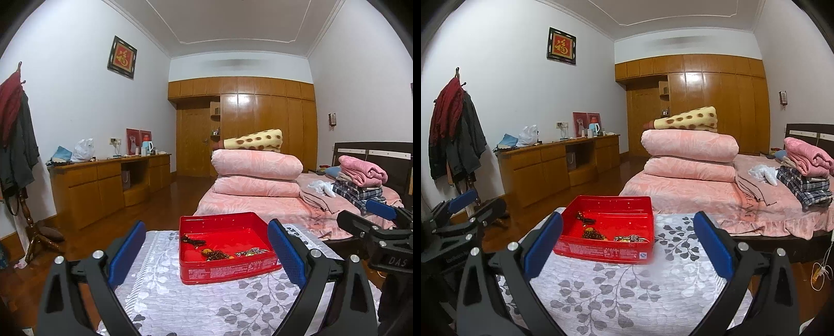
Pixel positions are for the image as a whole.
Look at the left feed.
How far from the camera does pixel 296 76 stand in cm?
281.6

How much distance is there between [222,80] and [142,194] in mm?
2984

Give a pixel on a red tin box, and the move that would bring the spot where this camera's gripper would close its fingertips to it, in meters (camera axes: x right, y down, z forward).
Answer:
(232,271), offset (0.054, 0.164, 0.154)

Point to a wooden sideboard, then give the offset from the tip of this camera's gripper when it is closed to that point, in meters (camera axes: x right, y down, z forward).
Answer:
(103, 181), offset (-1.081, 0.021, 1.278)

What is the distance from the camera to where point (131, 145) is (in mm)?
2458

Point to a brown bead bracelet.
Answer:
[216,254]

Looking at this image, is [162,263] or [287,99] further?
[287,99]

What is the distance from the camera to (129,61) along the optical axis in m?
1.966

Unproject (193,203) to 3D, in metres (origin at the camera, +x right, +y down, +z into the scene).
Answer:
(-0.188, 0.386, 2.164)

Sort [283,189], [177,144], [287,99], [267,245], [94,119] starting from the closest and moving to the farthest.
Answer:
[267,245], [283,189], [94,119], [287,99], [177,144]

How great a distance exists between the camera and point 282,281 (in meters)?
0.266

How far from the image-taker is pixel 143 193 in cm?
207.6

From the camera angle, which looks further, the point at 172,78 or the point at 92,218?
the point at 172,78

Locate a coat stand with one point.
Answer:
[26,212]

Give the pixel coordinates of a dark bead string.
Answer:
(192, 241)

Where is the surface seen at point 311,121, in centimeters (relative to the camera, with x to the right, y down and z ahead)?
(241.3, -124.8, 290.3)

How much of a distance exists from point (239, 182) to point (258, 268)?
78.5 centimetres

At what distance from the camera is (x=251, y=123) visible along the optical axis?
321.9cm

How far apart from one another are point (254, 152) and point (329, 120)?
8.275 feet

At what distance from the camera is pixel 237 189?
1.058m

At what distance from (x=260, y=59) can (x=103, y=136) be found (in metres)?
3.722

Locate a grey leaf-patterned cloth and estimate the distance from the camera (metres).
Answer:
(196, 305), 0.222 metres

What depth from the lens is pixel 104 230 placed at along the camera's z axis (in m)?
1.229
